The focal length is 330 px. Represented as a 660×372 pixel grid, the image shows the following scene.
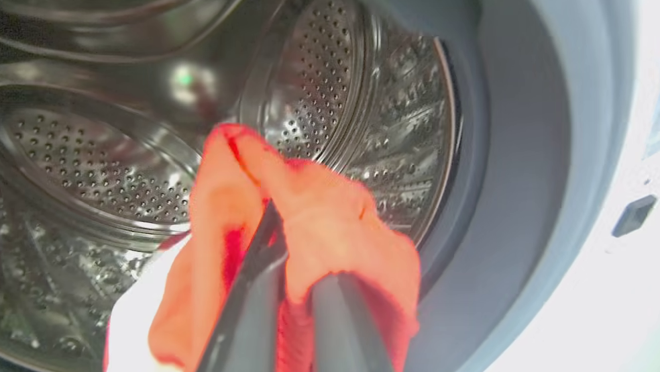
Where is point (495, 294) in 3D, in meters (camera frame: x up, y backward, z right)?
(-0.070, -0.222, 0.106)

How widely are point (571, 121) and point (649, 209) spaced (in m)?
0.065

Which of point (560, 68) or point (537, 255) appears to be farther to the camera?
point (537, 255)

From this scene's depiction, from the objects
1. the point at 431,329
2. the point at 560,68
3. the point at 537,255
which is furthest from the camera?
the point at 431,329

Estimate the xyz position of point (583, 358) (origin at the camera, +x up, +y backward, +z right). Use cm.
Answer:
(-12.2, -24.3, 17.9)

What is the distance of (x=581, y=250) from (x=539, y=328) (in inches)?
2.49

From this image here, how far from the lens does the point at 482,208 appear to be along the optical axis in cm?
23.8

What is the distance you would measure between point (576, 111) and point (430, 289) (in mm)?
173

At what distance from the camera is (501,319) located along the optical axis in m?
0.214

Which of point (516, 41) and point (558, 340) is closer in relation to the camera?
point (516, 41)

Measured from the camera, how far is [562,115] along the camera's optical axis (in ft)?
0.493

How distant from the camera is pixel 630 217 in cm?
16.5

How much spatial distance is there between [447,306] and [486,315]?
3.3 cm

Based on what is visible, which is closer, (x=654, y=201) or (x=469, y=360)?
(x=654, y=201)

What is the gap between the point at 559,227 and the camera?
0.593 ft

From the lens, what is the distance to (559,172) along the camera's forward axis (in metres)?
0.170

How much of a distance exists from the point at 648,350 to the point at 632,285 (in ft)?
0.209

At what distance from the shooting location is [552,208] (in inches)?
7.18

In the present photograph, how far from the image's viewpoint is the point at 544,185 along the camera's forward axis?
0.601 feet

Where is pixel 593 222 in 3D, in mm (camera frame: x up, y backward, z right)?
(-17, -162, 123)

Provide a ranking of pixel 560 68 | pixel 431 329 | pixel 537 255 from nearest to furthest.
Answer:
pixel 560 68 → pixel 537 255 → pixel 431 329

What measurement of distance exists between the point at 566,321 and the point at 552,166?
105 mm

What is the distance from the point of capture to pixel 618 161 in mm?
138
